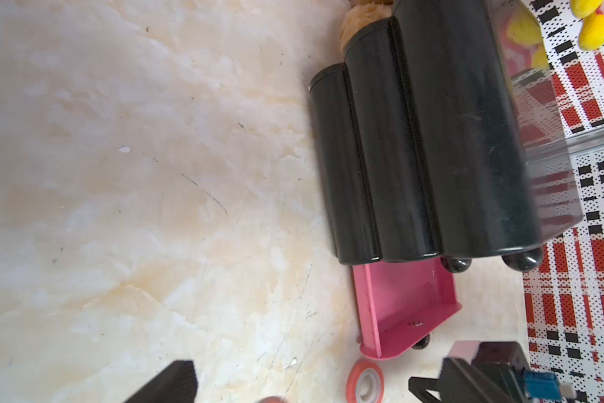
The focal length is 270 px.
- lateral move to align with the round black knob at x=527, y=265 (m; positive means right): 0.179
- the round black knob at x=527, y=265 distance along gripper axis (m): 0.121
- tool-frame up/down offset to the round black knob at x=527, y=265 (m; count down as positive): 0.043
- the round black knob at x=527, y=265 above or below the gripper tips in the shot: above
